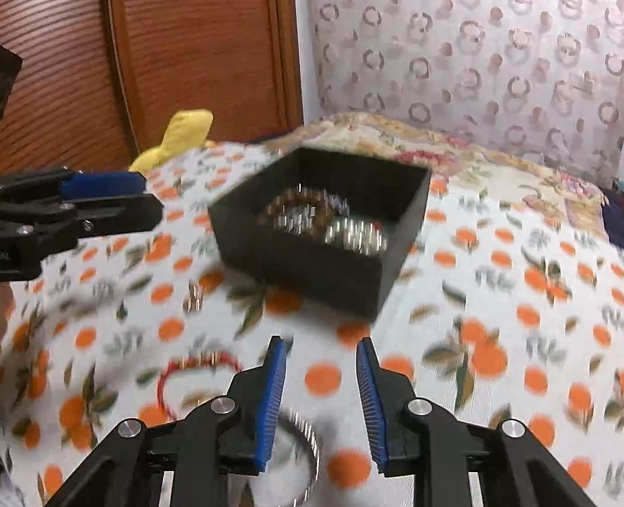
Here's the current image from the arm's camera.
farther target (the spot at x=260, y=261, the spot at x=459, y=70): the spot at x=459, y=70
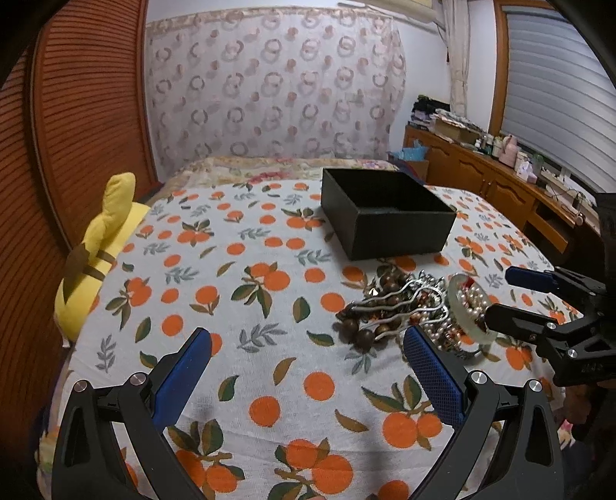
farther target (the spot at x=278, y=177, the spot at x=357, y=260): the spot at x=278, y=177
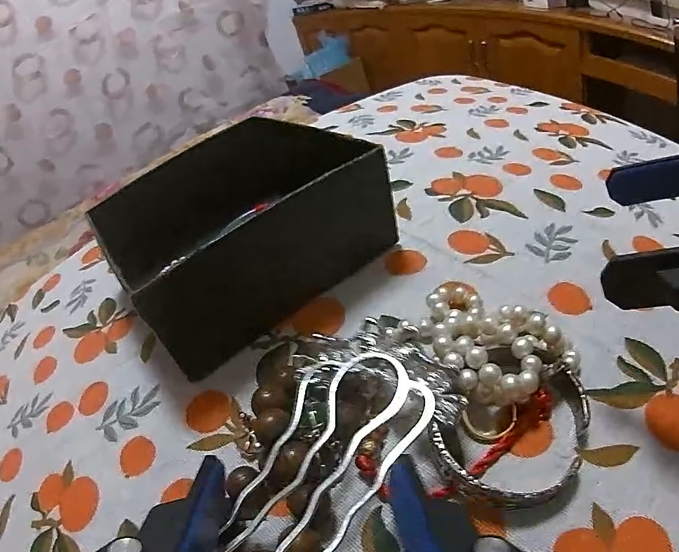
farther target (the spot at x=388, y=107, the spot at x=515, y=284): the spot at x=388, y=107
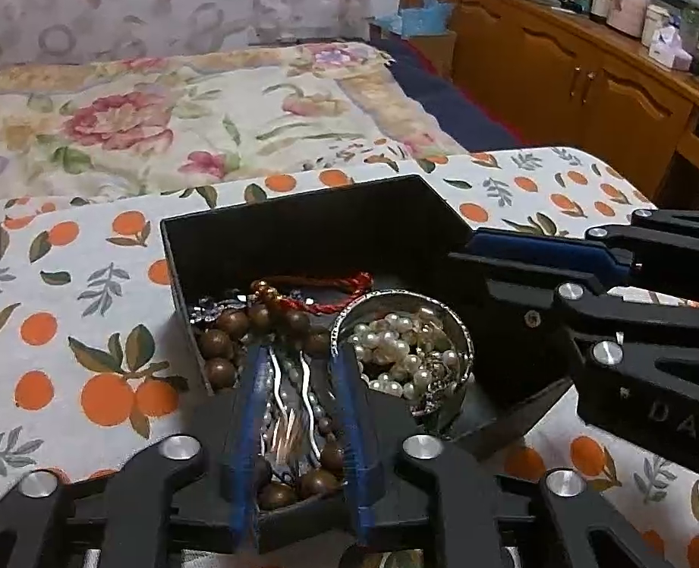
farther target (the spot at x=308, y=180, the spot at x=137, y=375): the spot at x=308, y=180
